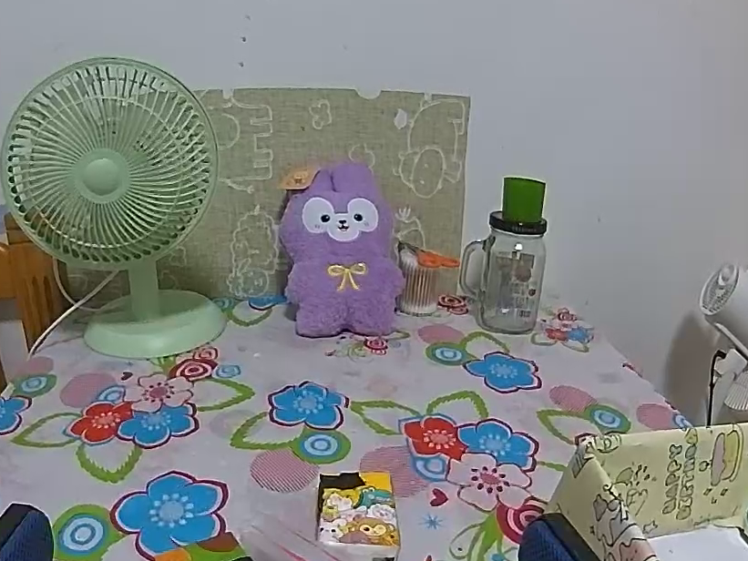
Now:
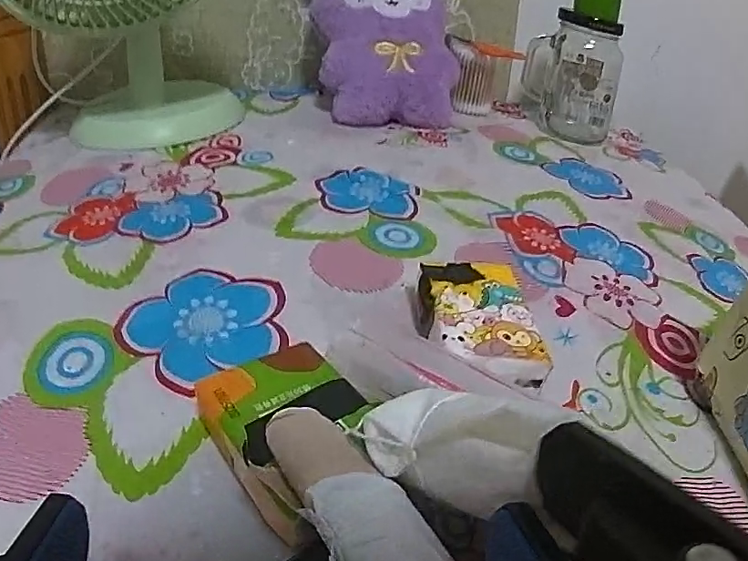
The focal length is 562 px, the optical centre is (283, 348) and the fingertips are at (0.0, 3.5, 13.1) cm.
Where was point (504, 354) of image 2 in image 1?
[361, 542]
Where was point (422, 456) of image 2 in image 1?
out of view
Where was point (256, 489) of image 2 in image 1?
out of view
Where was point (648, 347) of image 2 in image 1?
[504, 525]
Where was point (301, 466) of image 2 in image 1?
out of view
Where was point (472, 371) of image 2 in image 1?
[325, 556]
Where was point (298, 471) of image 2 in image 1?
out of view
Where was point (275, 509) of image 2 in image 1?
out of view
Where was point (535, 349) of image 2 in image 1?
[387, 537]
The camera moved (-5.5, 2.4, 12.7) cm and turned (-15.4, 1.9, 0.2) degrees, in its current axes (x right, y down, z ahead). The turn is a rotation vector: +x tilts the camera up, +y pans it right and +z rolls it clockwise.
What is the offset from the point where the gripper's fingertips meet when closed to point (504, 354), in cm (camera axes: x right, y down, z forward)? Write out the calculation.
Match in image 1: (361, 542)
Lens distortion: small
With the camera's turn undone = (361, 542) rotated by (15.4, -1.9, -0.2) degrees = (339, 383)
Shift in x = 339 - 504 = -165 px
Pixels from centre = 339 - 283 = 56 px
Depth = (focal length * move right - pixels from centre * move ahead) / shift = (562 * (-5.5) - 56 * 12.7) / (-165) = (-3091 - 711.2) / (-165) = -3802.2 / (-165) = 23.0 cm
Right of the camera: about 9.5 cm
Down from the camera: about 0.3 cm
Offset = (right, down, depth) - fingertips = (9.5, 0.3, 23.0) - (0.0, 3.5, 13.1) = (9.5, -3.2, 9.9) cm
Would the fingertips close on that exact spot? no
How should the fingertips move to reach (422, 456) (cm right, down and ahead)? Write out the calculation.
Match in image 1: out of view, so can't triangulate
Depth: about 14.4 cm
Right of the camera: about 3.7 cm
Down from the camera: about 2.9 cm
Offset = (right, down, depth) - fingertips = (3.7, 2.9, 14.4) - (0.0, 3.5, 13.1) = (3.7, -0.6, 1.3) cm
Would the fingertips close on that exact spot? maybe
